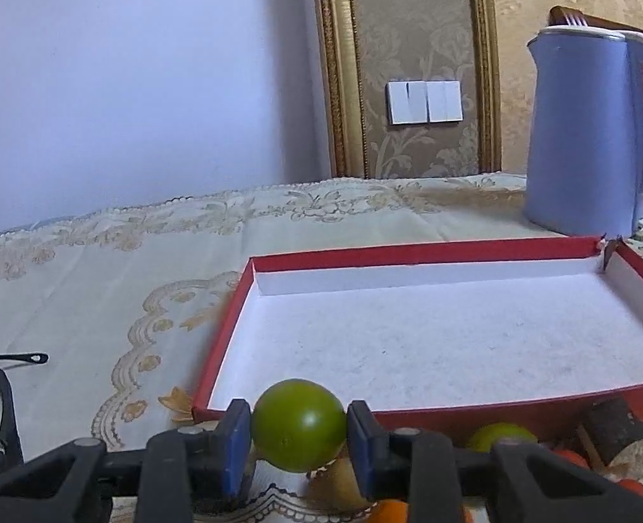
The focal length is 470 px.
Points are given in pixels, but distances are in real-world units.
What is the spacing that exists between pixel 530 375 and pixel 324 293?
0.585ft

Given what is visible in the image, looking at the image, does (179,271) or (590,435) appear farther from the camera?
(179,271)

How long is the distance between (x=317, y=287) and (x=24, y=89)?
833 millimetres

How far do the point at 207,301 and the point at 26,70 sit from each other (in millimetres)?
784

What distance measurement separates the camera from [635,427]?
172 millimetres

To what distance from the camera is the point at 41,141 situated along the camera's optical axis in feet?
2.770

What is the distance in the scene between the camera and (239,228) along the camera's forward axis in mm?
547

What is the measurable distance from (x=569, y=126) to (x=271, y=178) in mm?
690

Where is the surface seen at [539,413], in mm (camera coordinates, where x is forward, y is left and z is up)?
(198, -104, -70)

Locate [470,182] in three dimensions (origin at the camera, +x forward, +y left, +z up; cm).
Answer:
(69.0, -22.7, 12.3)

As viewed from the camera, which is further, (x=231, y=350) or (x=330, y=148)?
(x=330, y=148)

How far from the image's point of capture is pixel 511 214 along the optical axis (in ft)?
1.779

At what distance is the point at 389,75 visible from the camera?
0.916 meters

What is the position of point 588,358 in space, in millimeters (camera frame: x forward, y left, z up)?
(272, -178, -60)

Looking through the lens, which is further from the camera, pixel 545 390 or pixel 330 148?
pixel 330 148

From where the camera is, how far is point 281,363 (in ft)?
0.975

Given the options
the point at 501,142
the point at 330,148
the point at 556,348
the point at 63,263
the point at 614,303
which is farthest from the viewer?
the point at 501,142

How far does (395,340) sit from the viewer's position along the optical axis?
312mm

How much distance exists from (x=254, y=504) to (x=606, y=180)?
0.459 meters

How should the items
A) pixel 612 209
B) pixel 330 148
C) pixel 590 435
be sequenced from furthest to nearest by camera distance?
pixel 330 148
pixel 612 209
pixel 590 435

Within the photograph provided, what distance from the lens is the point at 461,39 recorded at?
92.6 cm

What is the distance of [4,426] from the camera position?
237 mm

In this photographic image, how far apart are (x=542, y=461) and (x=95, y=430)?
0.819 feet
